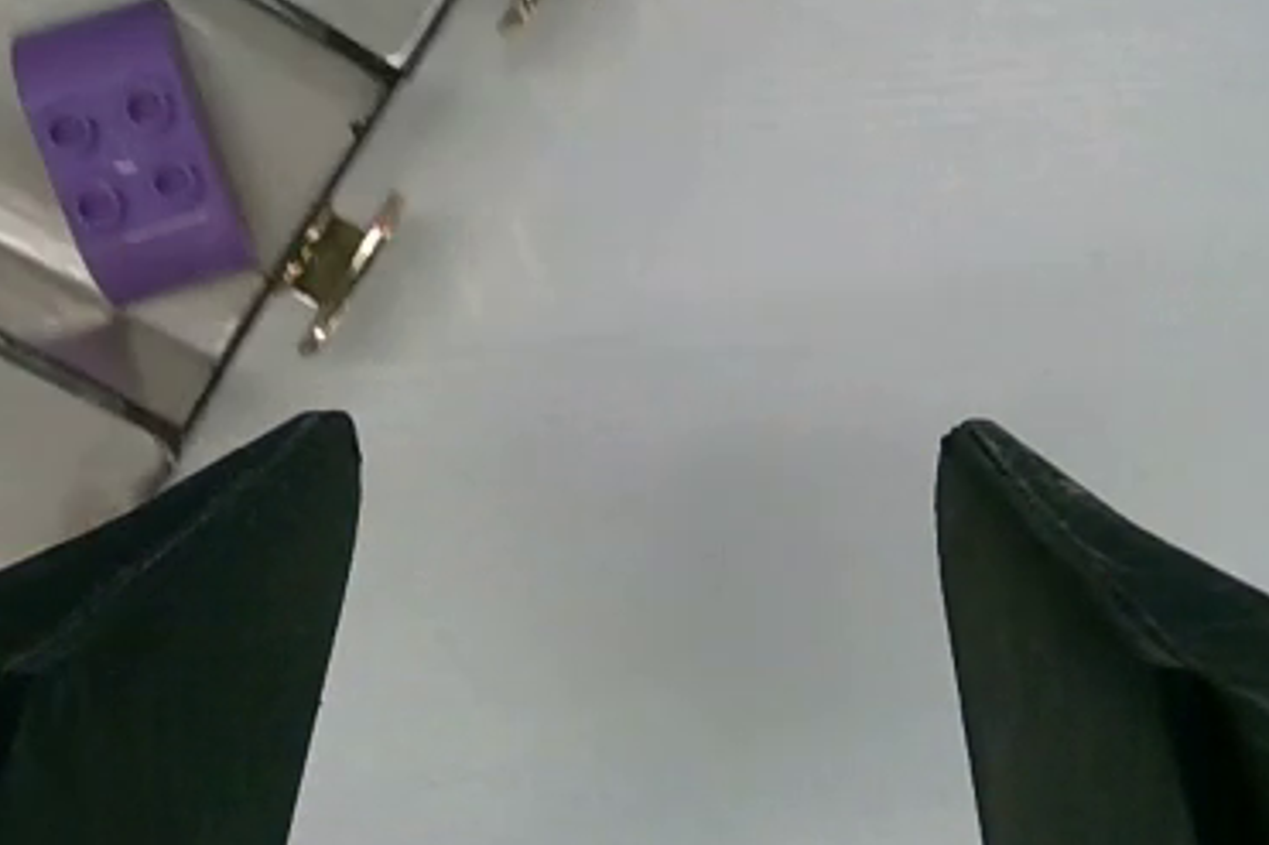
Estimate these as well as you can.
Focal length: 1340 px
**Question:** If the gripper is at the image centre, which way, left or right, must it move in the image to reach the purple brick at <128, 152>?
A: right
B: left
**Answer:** B

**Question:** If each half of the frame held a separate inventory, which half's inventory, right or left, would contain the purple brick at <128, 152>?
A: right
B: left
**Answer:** B

